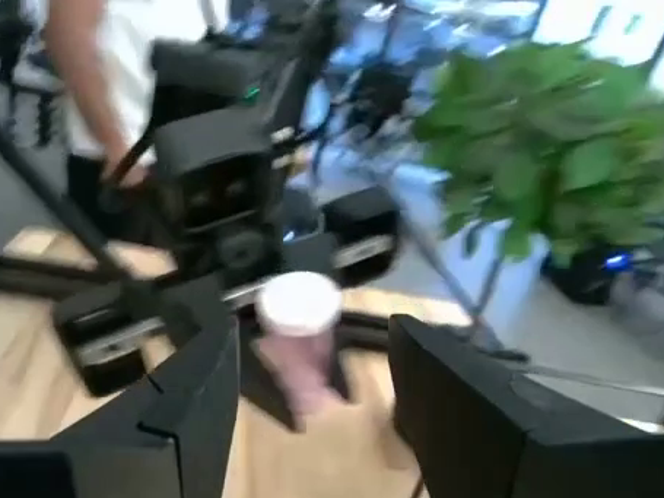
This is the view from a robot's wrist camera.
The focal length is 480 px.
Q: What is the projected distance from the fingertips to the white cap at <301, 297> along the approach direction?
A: I'd say 2.3 inches.
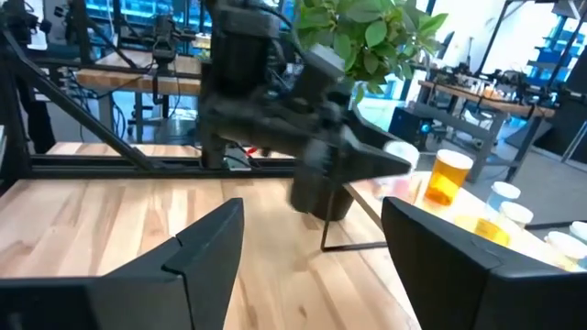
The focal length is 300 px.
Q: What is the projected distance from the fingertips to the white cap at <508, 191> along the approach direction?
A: I'd say 8.1 inches.
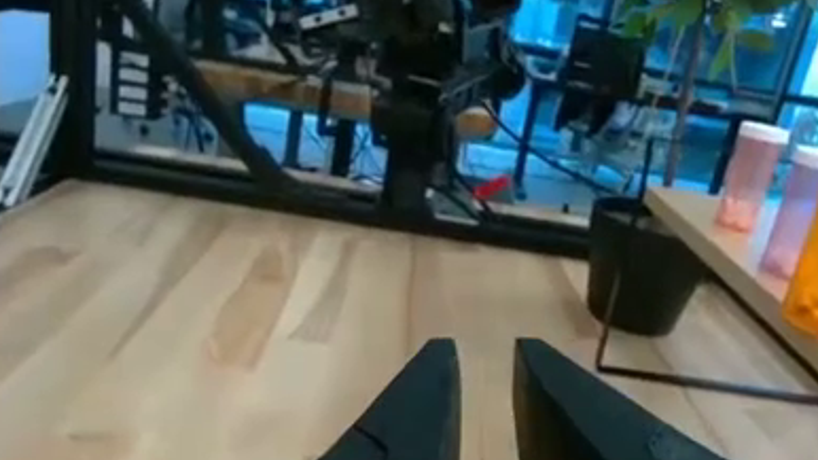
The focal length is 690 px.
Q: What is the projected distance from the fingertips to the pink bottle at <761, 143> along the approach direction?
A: I'd say 11.9 inches.
